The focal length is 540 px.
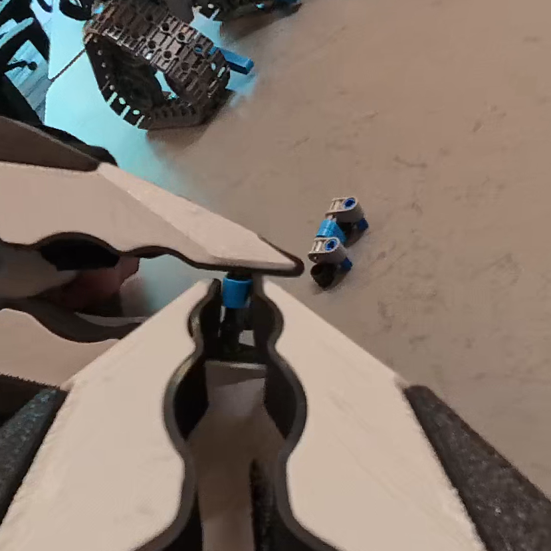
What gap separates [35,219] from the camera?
16.1 cm

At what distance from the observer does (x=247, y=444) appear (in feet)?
0.662

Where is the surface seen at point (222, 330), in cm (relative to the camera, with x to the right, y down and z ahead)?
(-1.6, 1.6, 15.0)

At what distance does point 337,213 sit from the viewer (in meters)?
0.231

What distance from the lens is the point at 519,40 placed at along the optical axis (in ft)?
0.837

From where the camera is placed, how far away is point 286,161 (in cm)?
30.2

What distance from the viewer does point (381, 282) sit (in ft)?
0.707

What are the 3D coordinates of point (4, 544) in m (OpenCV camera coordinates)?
(-0.035, 0.034, 0.063)

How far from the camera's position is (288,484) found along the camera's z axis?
0.074 meters

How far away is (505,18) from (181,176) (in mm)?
198

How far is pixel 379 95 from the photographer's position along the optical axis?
0.289 m

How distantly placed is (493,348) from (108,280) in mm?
153

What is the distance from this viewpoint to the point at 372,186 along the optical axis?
0.251 m

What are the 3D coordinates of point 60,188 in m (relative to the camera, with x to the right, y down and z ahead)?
(-0.064, -0.025, 0.159)
